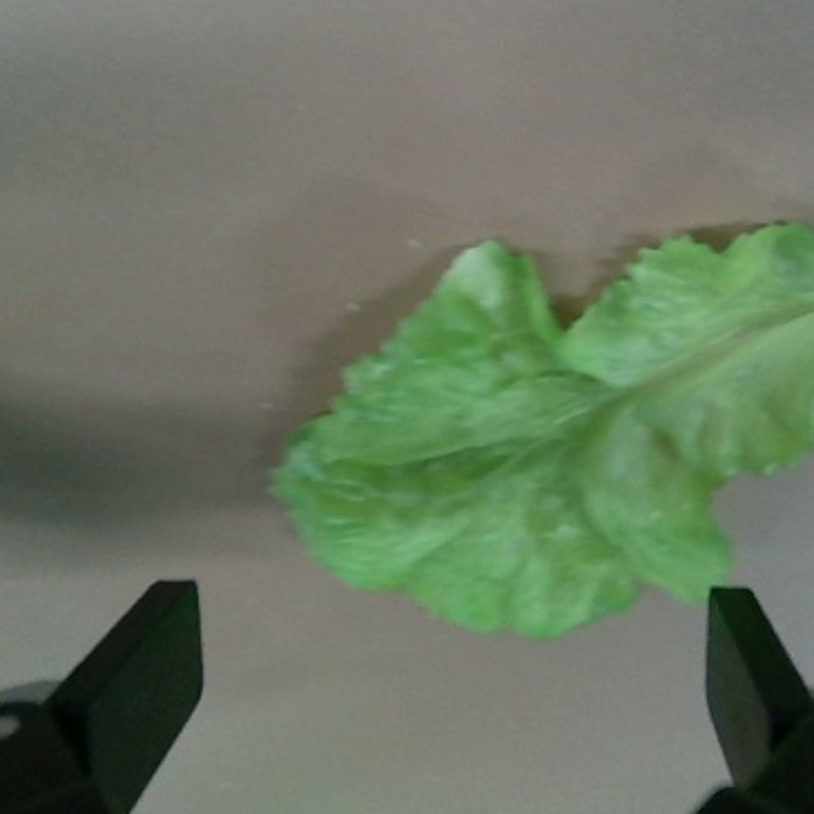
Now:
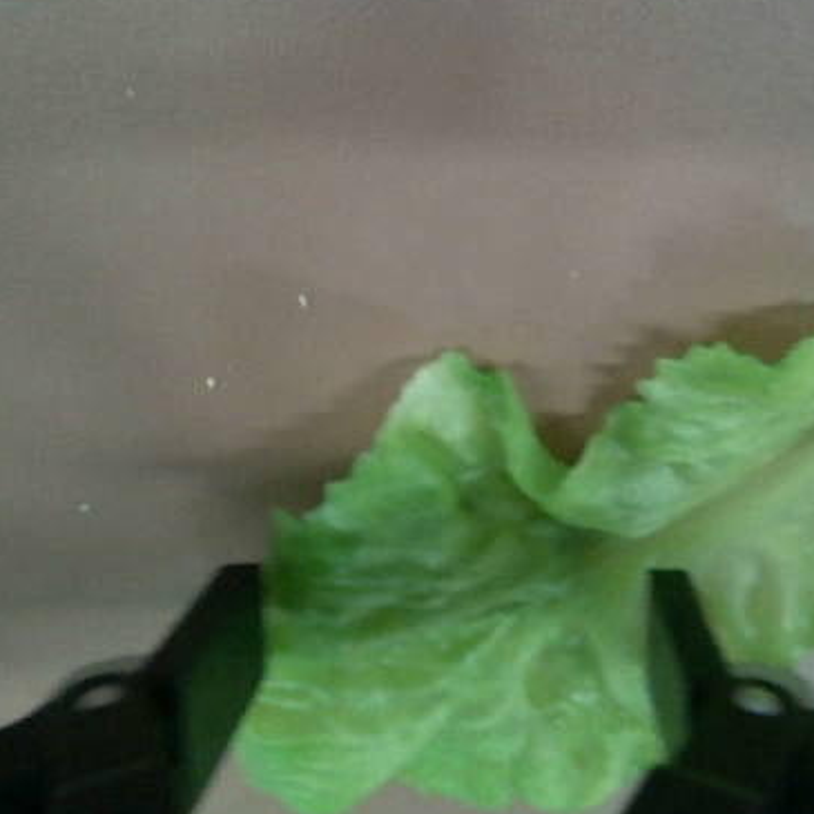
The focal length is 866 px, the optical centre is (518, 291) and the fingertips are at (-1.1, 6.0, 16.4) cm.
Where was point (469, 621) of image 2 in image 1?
[489, 448]
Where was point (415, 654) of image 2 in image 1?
[446, 471]
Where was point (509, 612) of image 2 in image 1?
[520, 446]
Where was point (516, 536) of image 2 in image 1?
[530, 383]
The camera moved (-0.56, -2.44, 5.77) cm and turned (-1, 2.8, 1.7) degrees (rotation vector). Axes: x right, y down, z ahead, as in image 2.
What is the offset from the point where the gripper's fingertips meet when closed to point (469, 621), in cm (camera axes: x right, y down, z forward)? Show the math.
Match in image 1: (489, 448)
Lens distortion: small
Corrected for the turn = (489, 448) rotated by (1, -2.8, -1.7) degrees = (451, 434)
Disparity in y = 434 - 621 = -187 px
Pixels from centre = 434 - 291 = 143 px
Depth = (focal length × move down - pixels from centre × move ahead) / disparity = (866 × (-2.44) - 143 × 5.77) / (-187) = (-2113.04 - 825.11) / (-187) = -2938.15 / (-187) = 15.7 cm
Right of the camera = (x - centre x) × depth / focal length = (469 - 518) × 15.7 / 866 = -0.9 cm
Down from the camera = (y - centre y) × depth / focal length = (621 - 291) × 15.7 / 866 = 6.0 cm
Offset = (right, down, depth) - fingertips = (-0.9, 6.0, 15.7) - (-1.1, 6.0, 16.4) = (0.2, 0.0, -0.7) cm
Would the fingertips close on that exact spot? yes
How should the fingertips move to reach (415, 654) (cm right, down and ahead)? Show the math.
Match in image 1: (446, 471)
Lens distortion: small
Corrected for the turn = (446, 471) rotated by (1, -2.8, -1.7) degrees = (409, 459)
Disparity in y = 459 - 654 = -195 px
Pixels from centre = 459 - 291 = 168 px
Depth = (focal length × move down - pixels from centre × move ahead) / disparity = (866 × (-2.44) - 168 × 5.77) / (-195) = (-2113.04 - 969.36) / (-195) = -3082.4 / (-195) = 15.8 cm
Right of the camera = (x - centre x) × depth / focal length = (415 - 518) × 15.8 / 866 = -1.9 cm
Down from the camera = (y - centre y) × depth / focal length = (654 - 291) × 15.8 / 866 = 6.6 cm
Offset = (right, down, depth) - fingertips = (-1.9, 6.6, 15.8) - (-1.1, 6.0, 16.4) = (-0.8, 0.6, -0.6) cm
Would the fingertips close on that exact spot? yes
